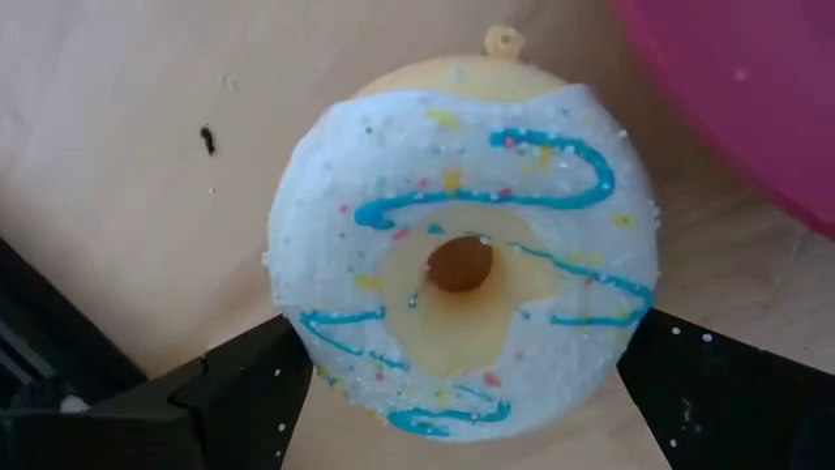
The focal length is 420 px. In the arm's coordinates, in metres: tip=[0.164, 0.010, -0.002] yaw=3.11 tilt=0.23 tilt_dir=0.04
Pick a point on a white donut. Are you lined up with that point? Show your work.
White donut: pixel (463, 255)
Going straight down, the gripper lands at: (460, 313)
Error right in the image ≈ 0.002 m
Error up in the image ≈ 0.020 m
Image right, in the arm's axes = (cos(yaw), sin(yaw)) = (cos(3.11), sin(3.11)) = (-1.000, 0.032)
Image up, in the arm's axes = (-sin(yaw), cos(yaw)) = (-0.032, -1.000)
Move = error right × image right + error up × image up = 0.002 × (-1.000, 0.032) + 0.020 × (-0.032, -1.000) = (-0.003, -0.020) m
Goal = tip + move = (0.164, 0.010) + (-0.003, -0.020) = (0.161, -0.010) m
Distance to move = √((-0.003)² + (-0.020)²) = 0.02022 m
Lined up (within 0.02 m)? 0.02022 ≥ 0.02, so no
